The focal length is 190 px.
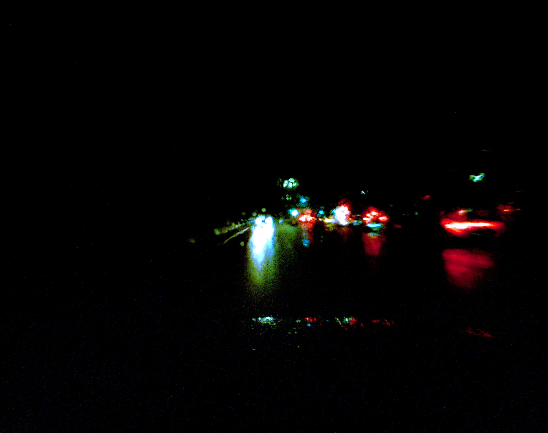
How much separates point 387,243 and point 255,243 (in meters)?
7.49

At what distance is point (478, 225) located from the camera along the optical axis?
794 cm

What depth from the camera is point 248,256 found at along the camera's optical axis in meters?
8.18

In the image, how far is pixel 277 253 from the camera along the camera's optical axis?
8354mm

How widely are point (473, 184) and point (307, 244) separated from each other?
3401cm

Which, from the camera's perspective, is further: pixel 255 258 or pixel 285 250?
pixel 285 250

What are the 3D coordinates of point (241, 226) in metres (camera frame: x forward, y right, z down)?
(25.88, -4.56, 1.10)

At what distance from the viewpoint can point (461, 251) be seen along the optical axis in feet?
26.3

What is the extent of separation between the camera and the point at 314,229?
2112cm

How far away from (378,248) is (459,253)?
2962 millimetres

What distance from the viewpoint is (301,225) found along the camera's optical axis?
2934cm

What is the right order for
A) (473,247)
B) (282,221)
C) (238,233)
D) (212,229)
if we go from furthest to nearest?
(282,221), (238,233), (212,229), (473,247)

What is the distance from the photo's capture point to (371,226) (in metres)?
16.9

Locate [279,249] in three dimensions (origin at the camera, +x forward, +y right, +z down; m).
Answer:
(9.69, 0.24, 1.55)

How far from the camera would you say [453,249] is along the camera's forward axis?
828cm

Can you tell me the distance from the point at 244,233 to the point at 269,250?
1017 centimetres

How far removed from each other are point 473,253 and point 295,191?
75.0 feet

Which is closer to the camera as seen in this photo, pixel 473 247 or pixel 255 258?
pixel 255 258

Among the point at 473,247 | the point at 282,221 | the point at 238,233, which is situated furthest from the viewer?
the point at 282,221

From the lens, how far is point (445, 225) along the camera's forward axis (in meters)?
8.62

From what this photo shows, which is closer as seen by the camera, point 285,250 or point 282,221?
point 285,250

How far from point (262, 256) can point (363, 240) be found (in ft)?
23.2

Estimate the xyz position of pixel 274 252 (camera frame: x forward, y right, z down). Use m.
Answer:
(8.95, -0.02, 1.55)
